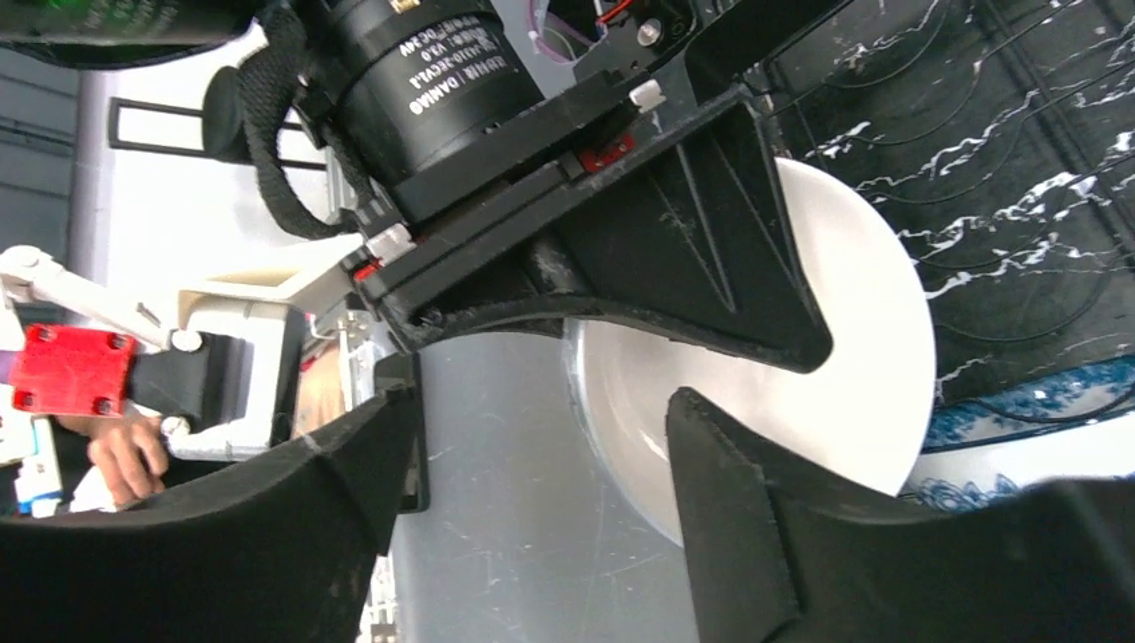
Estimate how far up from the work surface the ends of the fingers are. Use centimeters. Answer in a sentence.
The tool tip's height over the work surface is 22.4cm.
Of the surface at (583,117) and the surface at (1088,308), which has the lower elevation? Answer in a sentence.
The one that's lower is the surface at (1088,308).
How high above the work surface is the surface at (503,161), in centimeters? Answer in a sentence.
Measured up from the work surface, the surface at (503,161) is at 24.3cm.
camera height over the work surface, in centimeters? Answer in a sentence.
The camera is 32.4cm above the work surface.
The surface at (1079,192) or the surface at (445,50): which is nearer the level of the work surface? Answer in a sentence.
The one that's lower is the surface at (1079,192).
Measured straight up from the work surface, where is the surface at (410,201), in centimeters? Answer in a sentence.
Relative to the work surface, the height of the surface at (410,201) is 26.1cm.
